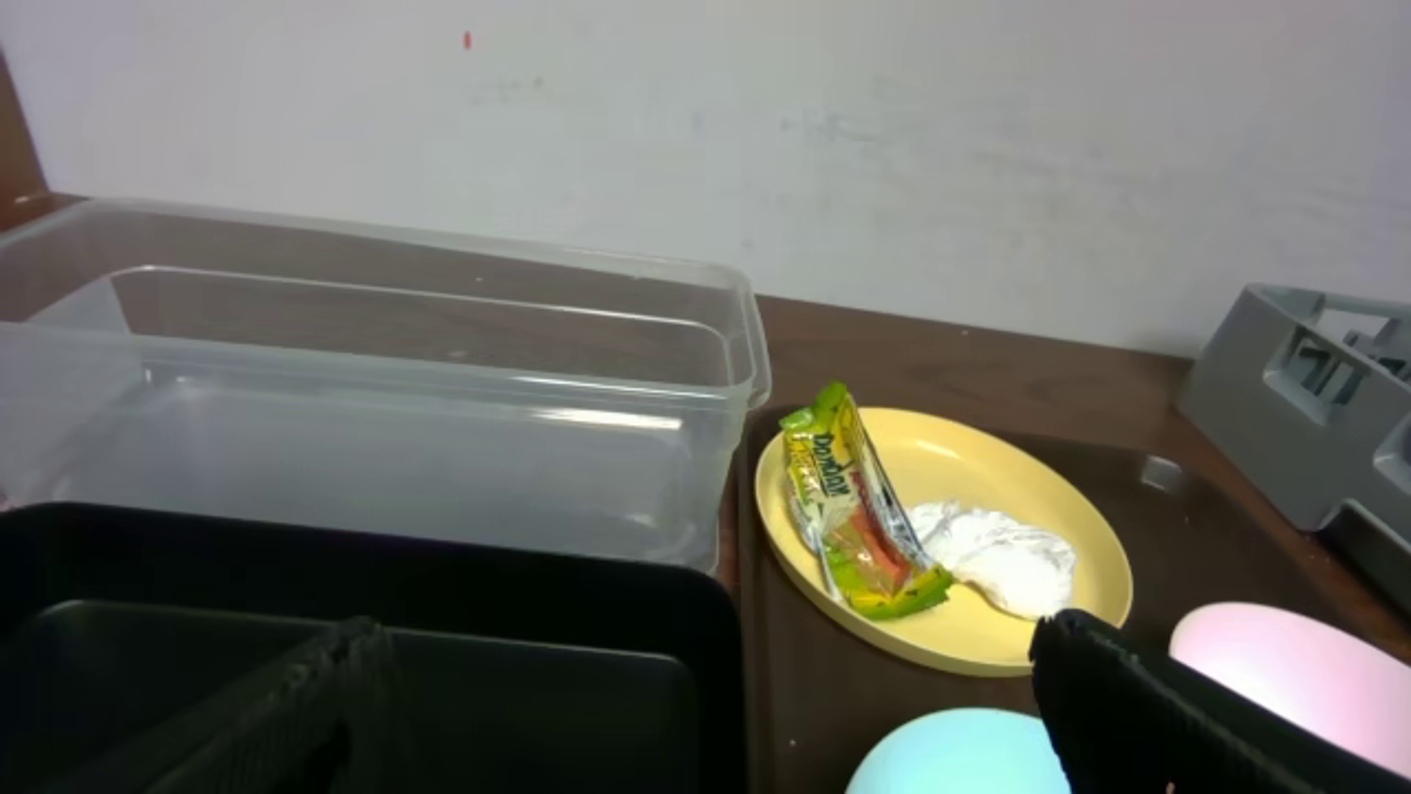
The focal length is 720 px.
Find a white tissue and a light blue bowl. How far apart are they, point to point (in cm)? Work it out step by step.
White tissue: at (997, 552), depth ≈ 33.0 cm
Light blue bowl: at (962, 748), depth ≈ 22.9 cm
Offset across the image ≈ 6.6 cm
Depth offset = 33.0 - 22.9 = 10.1 cm
Total distance = √(offset across the image² + depth offset²) = √(6.6² + 10.1²) = 12.1 cm
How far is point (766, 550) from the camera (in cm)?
34.3
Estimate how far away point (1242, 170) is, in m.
0.550
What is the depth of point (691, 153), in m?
0.555
